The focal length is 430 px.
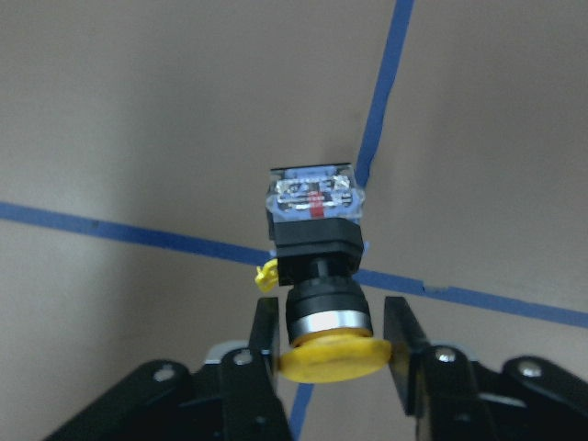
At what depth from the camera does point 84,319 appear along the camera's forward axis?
242mm

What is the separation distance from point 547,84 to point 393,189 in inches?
4.23

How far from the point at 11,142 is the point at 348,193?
181mm

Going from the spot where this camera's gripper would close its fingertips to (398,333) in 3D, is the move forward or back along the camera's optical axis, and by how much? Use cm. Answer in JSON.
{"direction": "back", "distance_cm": 2.7}

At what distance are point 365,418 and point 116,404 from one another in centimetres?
21.2

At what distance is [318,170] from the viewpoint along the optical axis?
0.176 meters

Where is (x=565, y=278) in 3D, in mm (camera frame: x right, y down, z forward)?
(165, 37, 269)

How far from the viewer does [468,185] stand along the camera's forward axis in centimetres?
25.2

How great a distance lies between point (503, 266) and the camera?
263 mm

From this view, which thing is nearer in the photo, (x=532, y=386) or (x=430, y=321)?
(x=532, y=386)

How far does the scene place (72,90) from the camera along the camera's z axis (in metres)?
0.223

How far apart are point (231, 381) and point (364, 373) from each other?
58mm

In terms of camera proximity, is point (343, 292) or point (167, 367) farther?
point (343, 292)

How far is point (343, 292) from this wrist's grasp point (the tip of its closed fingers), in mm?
20

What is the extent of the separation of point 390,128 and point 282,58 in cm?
7.1

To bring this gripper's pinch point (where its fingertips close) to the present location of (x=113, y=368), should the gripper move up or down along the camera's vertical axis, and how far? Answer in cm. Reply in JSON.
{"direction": "down", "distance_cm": 4.8}

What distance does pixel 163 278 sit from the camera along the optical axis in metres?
0.243

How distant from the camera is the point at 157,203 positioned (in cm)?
23.6

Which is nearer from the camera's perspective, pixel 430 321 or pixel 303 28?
pixel 303 28

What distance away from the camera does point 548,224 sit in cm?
26.1

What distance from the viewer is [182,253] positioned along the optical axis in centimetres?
24.2

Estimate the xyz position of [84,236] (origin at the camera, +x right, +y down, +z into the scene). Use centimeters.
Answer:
(-11.9, 1.0, 23.5)

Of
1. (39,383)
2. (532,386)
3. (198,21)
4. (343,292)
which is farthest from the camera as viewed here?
(39,383)

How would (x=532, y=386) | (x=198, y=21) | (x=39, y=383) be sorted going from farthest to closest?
(x=39, y=383), (x=198, y=21), (x=532, y=386)

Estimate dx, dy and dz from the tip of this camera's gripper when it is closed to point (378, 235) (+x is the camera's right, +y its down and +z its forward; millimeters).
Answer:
(33, -29, 93)

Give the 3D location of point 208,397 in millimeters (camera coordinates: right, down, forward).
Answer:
(-22, 42, 102)

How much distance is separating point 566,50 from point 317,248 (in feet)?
0.671
